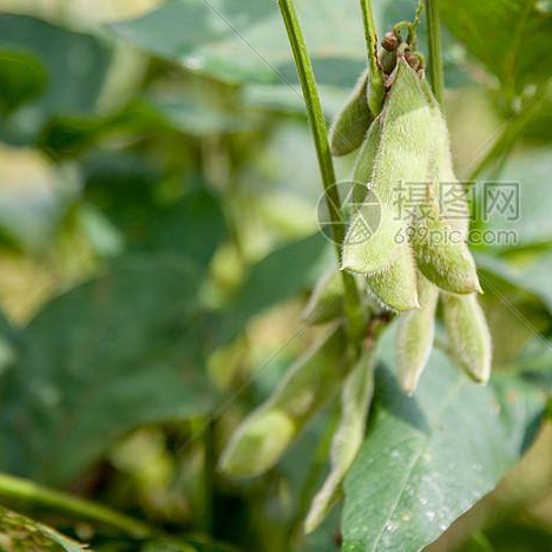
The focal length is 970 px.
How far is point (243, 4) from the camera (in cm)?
29.4
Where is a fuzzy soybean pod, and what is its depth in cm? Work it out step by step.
Position in the image: (393, 177)
Edges: (367, 274), (416, 76)
Span in pixels = sqrt((416 - 367)^2 + (274 - 76)^2) = 204 px
Physical span: about 4.4 cm
Distance = focal length * physical span / span in pixels = 970 * 4.4 / 204 = 20.9 cm
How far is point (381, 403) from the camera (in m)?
0.25
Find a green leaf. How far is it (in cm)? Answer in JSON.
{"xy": [256, 21], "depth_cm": 28.9}
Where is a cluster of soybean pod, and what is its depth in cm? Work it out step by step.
Position in the image: (387, 269)
Edges: (306, 531), (415, 18)
Span in pixels = sqrt((415 - 306)^2 + (531 - 18)^2) = 524 px
Physical span: about 11.7 cm
Distance = focal length * physical span / span in pixels = 970 * 11.7 / 524 = 21.7 cm
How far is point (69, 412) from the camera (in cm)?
31.7
